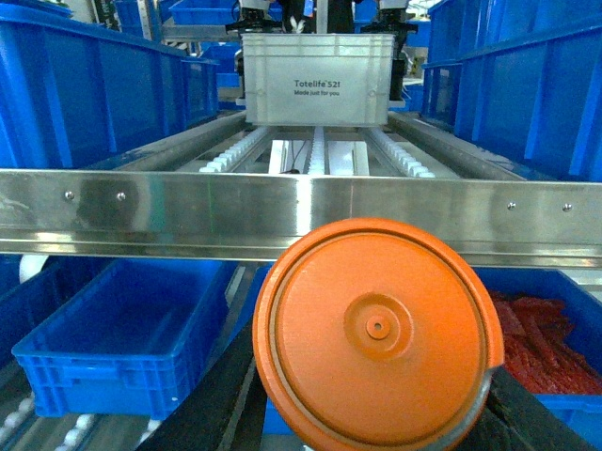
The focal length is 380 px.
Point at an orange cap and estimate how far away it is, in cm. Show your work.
Pixel: (377, 333)
Edges: (254, 334), (501, 334)
Apparent span = 501 - 254 = 247 px
True span ≈ 4.4 cm
Depth = focal length · true span / apparent span = 380 · 4.4 / 247 = 6.8 cm
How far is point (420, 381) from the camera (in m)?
0.066
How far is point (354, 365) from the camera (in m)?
0.067
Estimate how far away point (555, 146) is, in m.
0.451
